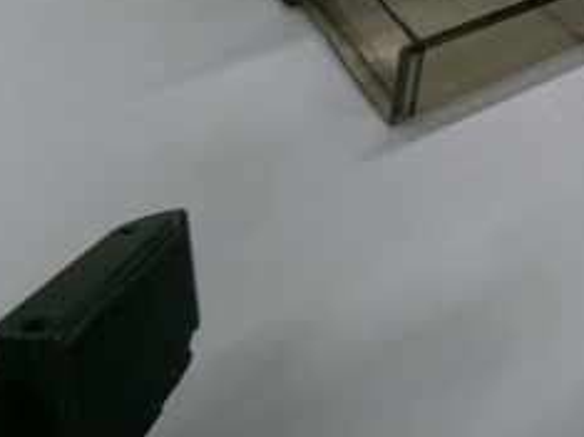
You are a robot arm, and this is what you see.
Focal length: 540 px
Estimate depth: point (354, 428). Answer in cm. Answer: approx. 11.7 cm
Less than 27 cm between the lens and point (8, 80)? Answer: yes
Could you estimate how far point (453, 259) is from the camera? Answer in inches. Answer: approx. 5.3 in
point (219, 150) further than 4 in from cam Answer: yes
